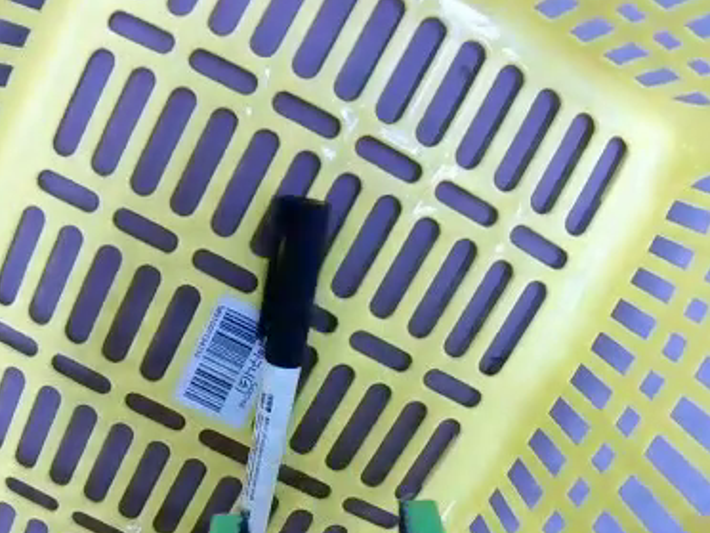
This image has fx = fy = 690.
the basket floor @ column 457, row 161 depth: 20.9cm
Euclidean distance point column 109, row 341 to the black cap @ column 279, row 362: 5.8cm
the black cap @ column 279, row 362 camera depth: 20.1cm
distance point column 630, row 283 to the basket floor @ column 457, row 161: 6.6cm
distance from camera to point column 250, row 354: 21.4cm
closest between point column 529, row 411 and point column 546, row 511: point column 546, row 511
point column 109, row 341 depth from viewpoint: 21.2cm
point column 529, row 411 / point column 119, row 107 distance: 16.3cm
